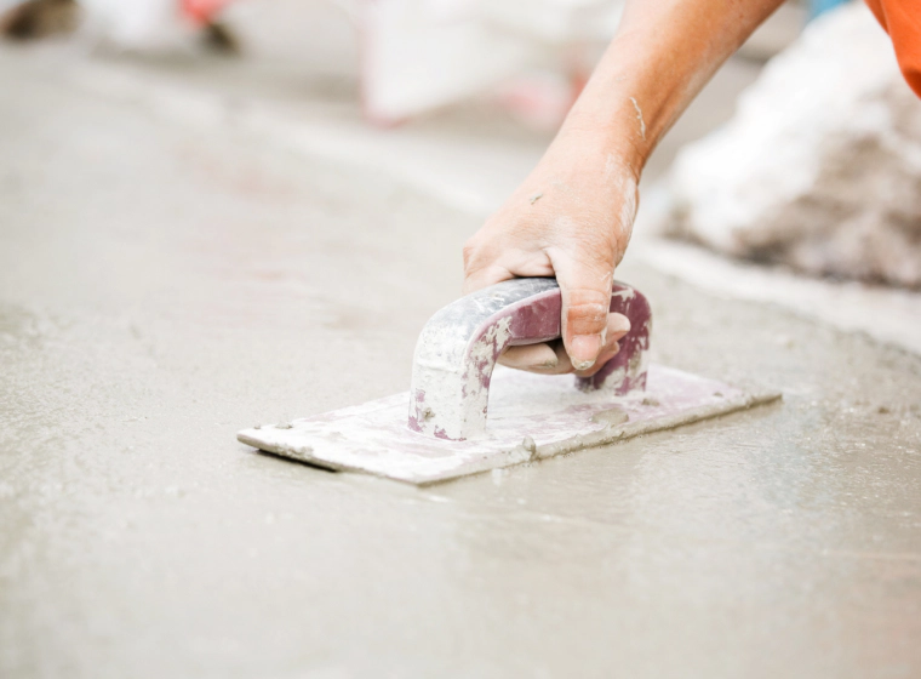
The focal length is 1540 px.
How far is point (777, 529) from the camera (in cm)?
61.5
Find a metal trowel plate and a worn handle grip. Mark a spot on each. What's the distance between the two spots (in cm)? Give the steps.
Metal trowel plate: at (510, 427), depth ≈ 68.5 cm
Worn handle grip: at (498, 329), depth ≈ 65.0 cm
Difference in the image plane ≈ 4.4 cm
Depth difference = 68.5 − 65.0 = 3.5 cm
Distance = √(difference in the image plane² + depth difference²) = √(4.4² + 3.5²) = 5.6 cm
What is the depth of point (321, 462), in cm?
63.2
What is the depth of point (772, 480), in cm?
66.3
